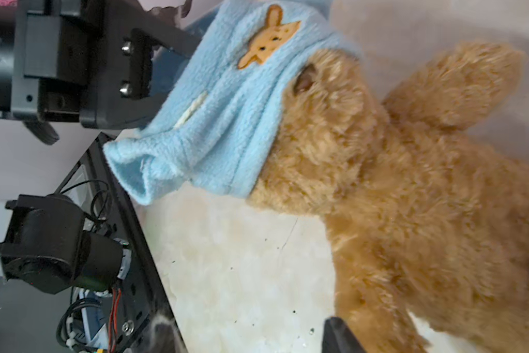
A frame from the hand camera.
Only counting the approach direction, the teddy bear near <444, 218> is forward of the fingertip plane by 7.6 centimeters.
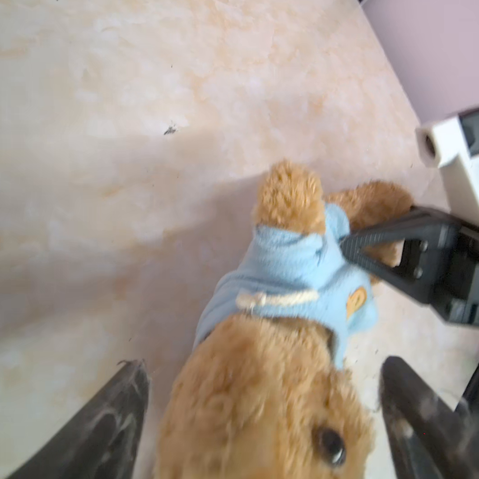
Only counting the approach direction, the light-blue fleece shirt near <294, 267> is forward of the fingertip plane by 9.8 centimeters.
